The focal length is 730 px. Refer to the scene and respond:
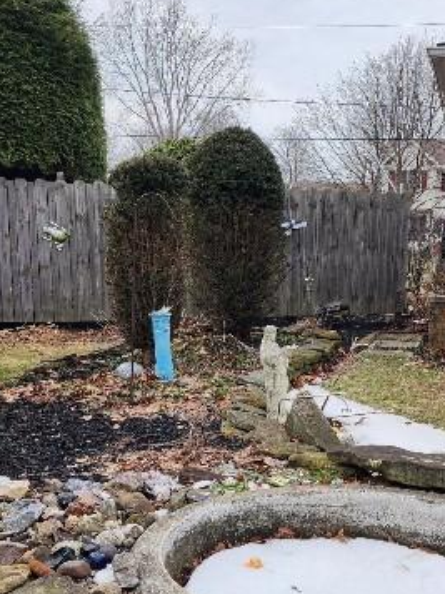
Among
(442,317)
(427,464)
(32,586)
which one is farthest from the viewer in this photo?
(442,317)

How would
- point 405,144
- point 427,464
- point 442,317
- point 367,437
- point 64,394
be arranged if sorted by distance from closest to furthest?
point 427,464 → point 367,437 → point 64,394 → point 442,317 → point 405,144

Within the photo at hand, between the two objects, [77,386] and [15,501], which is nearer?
[15,501]

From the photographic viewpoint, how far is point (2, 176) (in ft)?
39.8

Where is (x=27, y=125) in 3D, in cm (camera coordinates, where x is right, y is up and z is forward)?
(-282, 244, 1177)

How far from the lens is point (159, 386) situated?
652 centimetres

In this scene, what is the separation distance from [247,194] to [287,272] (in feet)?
7.86

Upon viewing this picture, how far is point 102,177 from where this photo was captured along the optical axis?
1337 cm

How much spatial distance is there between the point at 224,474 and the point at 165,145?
10234mm

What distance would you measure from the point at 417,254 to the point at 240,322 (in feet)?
13.8

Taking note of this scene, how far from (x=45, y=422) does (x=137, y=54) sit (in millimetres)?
23316

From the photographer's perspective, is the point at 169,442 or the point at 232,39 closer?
the point at 169,442

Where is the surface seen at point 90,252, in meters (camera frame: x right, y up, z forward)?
(-1.87, 0.58, 11.11)

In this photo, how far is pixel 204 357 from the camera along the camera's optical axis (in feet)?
25.3

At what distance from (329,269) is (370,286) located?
70cm

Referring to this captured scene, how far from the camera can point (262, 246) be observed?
29.1 ft

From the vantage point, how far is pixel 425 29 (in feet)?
75.8

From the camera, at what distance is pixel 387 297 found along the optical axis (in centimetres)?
1128

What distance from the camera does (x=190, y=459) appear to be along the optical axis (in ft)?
13.6

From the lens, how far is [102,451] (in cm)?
451

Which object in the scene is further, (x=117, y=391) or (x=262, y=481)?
(x=117, y=391)

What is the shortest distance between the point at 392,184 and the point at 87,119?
13107mm

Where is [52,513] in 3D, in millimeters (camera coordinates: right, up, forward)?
(-763, -974, 3273)
